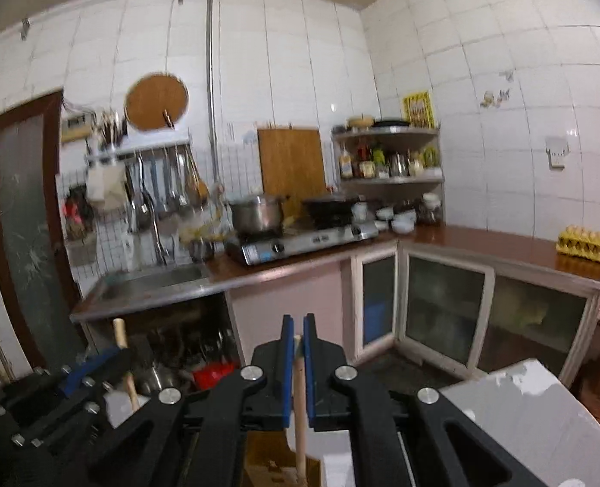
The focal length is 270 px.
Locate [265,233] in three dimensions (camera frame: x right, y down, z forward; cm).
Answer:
(-15.7, -4.8, 121.3)

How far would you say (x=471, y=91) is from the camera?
1199 millimetres

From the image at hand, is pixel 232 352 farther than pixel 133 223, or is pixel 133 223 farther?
pixel 232 352

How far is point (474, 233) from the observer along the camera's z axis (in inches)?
50.47

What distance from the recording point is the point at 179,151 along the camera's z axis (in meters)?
1.248

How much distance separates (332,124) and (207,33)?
1.070 metres

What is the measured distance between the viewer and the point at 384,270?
1.325m

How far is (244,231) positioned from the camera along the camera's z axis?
1.185m

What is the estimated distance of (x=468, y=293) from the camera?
1013 millimetres

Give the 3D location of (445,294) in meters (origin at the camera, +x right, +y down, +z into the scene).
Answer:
(0.714, 0.247, 1.151)

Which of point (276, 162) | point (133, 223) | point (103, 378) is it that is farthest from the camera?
point (276, 162)

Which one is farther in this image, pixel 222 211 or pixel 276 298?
pixel 222 211

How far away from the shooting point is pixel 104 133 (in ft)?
3.318

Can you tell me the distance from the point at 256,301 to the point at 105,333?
0.667 m

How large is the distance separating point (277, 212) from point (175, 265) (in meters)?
0.578

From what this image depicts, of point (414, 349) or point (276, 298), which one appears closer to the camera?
point (276, 298)

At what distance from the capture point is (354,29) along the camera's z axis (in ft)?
5.637

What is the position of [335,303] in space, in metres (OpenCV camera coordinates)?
(0.178, 0.296, 1.278)

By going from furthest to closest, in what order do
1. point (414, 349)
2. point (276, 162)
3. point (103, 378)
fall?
1. point (276, 162)
2. point (414, 349)
3. point (103, 378)

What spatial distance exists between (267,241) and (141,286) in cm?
56.3

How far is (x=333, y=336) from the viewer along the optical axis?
4.300 ft

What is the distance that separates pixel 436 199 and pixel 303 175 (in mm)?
892

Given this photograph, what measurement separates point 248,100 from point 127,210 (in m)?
0.951
